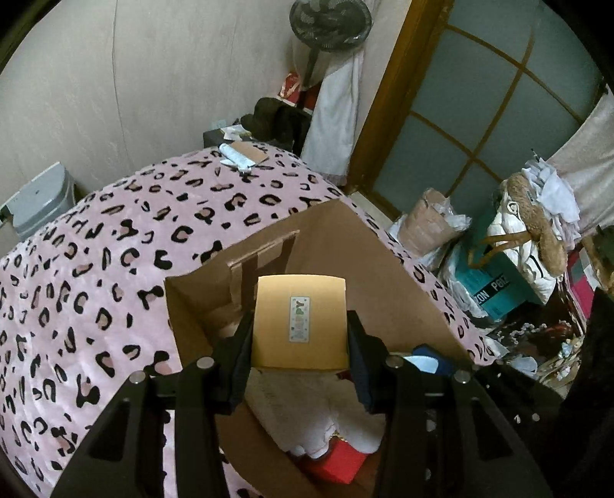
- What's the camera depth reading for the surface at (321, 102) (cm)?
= 93.7
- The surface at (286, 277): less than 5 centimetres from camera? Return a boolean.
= false
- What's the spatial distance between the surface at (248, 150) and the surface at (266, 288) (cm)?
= 48.6
